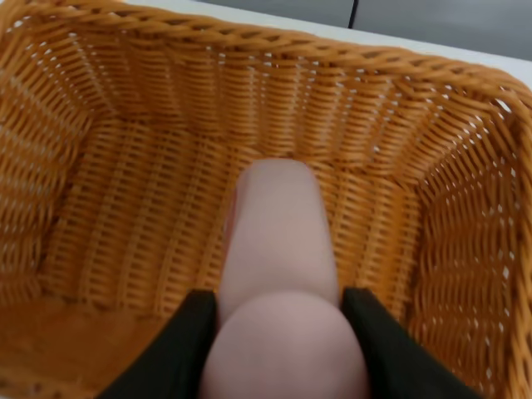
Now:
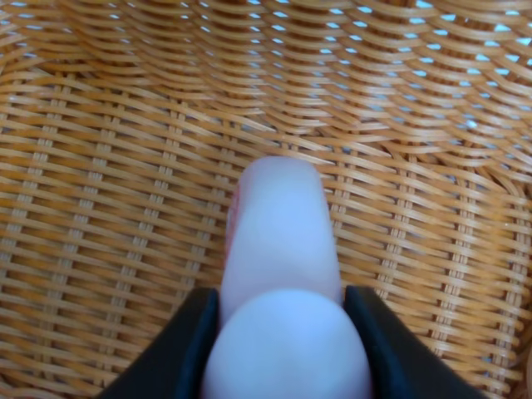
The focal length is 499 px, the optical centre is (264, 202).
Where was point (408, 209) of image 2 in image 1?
[344, 201]
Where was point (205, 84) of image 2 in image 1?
[220, 126]
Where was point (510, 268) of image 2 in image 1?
[406, 235]
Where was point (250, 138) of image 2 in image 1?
[247, 159]
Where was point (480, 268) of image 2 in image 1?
[387, 236]
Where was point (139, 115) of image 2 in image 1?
[179, 145]
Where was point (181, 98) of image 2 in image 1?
[205, 135]
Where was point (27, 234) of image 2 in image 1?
[111, 219]
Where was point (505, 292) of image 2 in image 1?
[403, 249]
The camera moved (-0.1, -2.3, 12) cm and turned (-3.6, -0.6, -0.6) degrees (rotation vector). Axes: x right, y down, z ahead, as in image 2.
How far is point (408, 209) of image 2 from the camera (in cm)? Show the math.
Match in image 1: (344, 201)
Lens distortion: small
With the camera's turn undone = (344, 201) rotated by (3.6, 0.6, 0.6) degrees = (350, 170)
Shift in x = 350 - 408 = -58 px
Pixels from centre = 350 - 264 = 86 px
Depth = (focal length * move right - pixels from centre * move ahead) / shift = (499 * (-0.1) - 86 * 12) / (-58) = (-49.9 - 1032) / (-58) = -1081.9 / (-58) = 18.7 cm
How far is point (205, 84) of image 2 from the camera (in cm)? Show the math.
Match in image 1: (220, 126)
Lens distortion: small
With the camera's turn undone = (220, 126) rotated by (3.6, 0.6, 0.6) degrees = (226, 93)
Shift in x = 226 - 205 = 21 px
Pixels from centre = 226 - 264 = -38 px
Depth = (focal length * move right - pixels from centre * move ahead) / shift = (499 * (-0.1) - (-38) * 12) / 21 = (-49.9 - (-456)) / 21 = 406.1 / 21 = 19.3 cm
